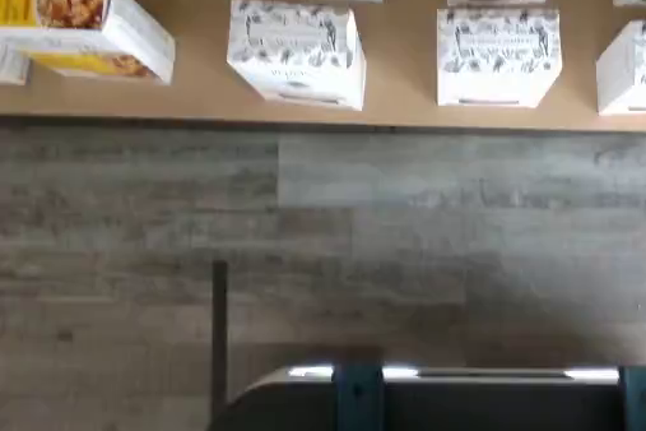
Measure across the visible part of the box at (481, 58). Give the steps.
True size ≈ 12.2 cm
Endpoints: (437, 58), (561, 58)
Size in pixels = 561 − 437 = 124 px
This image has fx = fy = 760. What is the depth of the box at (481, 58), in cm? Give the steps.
Distance from the camera = focal length × true size / size in pixels = 760 × 12.2 / 124 = 74.8 cm
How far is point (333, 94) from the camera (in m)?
0.88
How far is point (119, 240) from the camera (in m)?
1.01
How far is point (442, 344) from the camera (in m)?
0.99
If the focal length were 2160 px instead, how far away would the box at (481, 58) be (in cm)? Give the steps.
Distance from the camera = focal length × true size / size in pixels = 2160 × 12.2 / 124 = 212.5 cm
